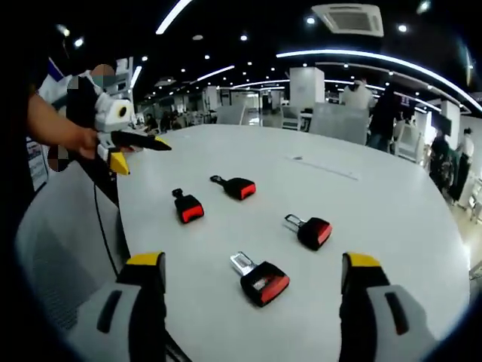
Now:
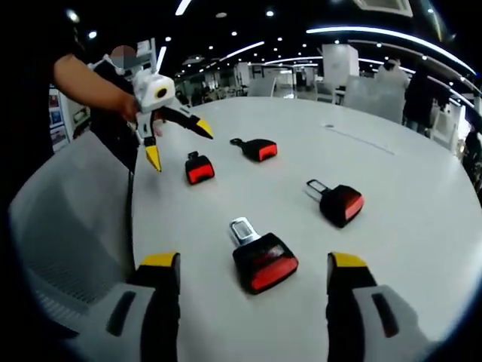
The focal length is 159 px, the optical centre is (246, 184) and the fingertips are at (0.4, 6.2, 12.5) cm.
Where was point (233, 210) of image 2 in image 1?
[227, 245]
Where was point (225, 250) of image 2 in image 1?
[230, 278]
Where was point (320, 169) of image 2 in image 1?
[293, 203]
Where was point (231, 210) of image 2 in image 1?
[225, 245]
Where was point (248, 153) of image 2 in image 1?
[229, 191]
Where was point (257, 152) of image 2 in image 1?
[239, 191]
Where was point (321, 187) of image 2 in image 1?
[297, 220]
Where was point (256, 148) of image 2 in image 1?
[237, 187]
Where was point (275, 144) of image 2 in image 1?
[253, 183]
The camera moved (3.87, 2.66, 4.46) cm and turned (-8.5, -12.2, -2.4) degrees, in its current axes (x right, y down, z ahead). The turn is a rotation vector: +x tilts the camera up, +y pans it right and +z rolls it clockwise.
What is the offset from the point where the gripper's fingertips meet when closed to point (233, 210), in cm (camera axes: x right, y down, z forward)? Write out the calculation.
In image 1: (227, 245)
Lens distortion: small
With the camera's turn undone = (227, 245) rotated by (8.5, 12.2, 2.4) degrees = (259, 219)
Shift in x = 259 − 233 = 26 px
Pixels from centre = 259 − 246 = 13 px
Depth = (focal length × move right − pixels from centre × move ahead) ÷ shift = (159 × 3.87 − 13 × 4.46) ÷ 26 = (615.33 − 57.98) ÷ 26 = 557.35 ÷ 26 = 21.4 cm
Right of the camera = (x − centre x) × depth ÷ focal length = (233 − 246) × 21.4 ÷ 159 = -1.7 cm
Down from the camera = (y − centre y) × depth ÷ focal length = (210 − 184) × 21.4 ÷ 159 = 3.5 cm
From the fingertips = (right, down, depth) − fingertips = (-1.7, 3.5, 21.4) − (0.4, 6.2, 12.5) = (-2.1, -2.7, 8.9) cm
Between the fingers? no
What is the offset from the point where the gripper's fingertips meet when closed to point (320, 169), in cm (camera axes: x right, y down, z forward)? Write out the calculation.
In image 1: (293, 203)
Lens distortion: too large to triangulate
Depth ≈ 26.9 cm
Right of the camera ≈ 13.5 cm
Down from the camera ≈ -2.8 cm
From the fingertips = (right, down, depth) − fingertips = (13.5, -2.8, 26.9) − (0.4, 6.2, 12.5) = (13.1, -9.0, 14.4) cm
Between the fingers? no
